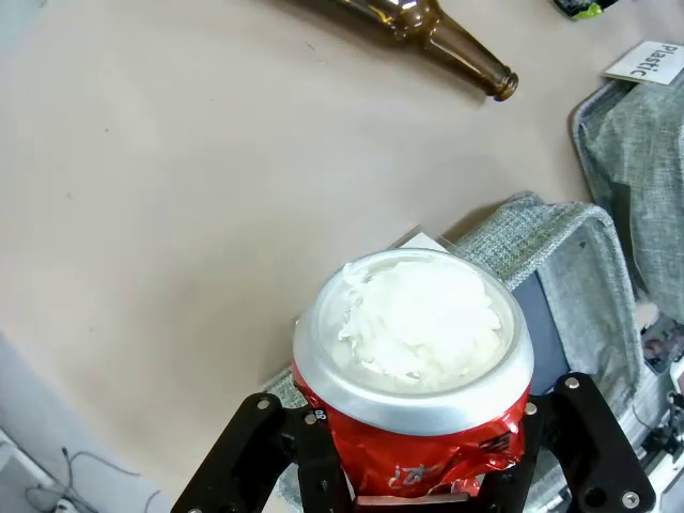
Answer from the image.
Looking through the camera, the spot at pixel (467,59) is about 19.7 cm away.
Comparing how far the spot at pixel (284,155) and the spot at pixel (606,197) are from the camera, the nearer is the spot at pixel (284,155).
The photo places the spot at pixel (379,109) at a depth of 21.7 cm.
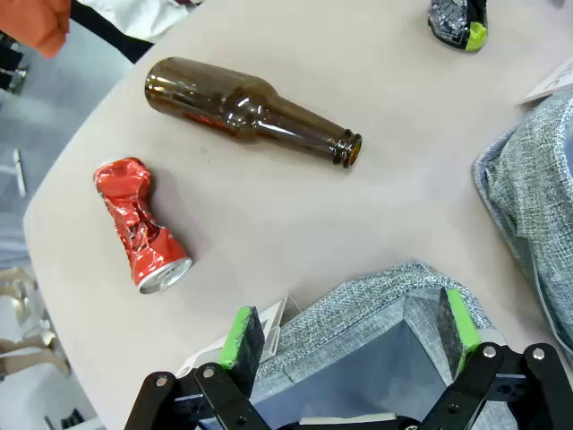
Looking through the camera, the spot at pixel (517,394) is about 7.2 cm away.
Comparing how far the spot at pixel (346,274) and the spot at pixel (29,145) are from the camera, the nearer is the spot at pixel (346,274).
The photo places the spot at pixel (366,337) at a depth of 20.8 cm.
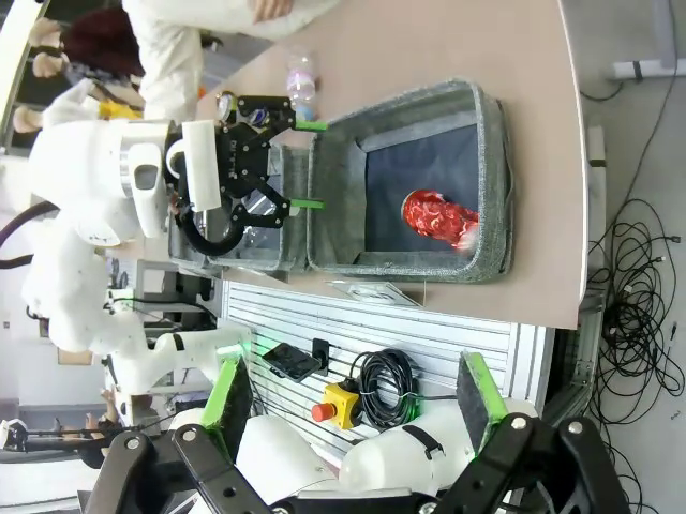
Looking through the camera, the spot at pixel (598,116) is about 103.9 cm away.
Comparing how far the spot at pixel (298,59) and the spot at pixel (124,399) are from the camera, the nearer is the spot at pixel (298,59).
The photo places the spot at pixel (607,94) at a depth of 100.5 cm.
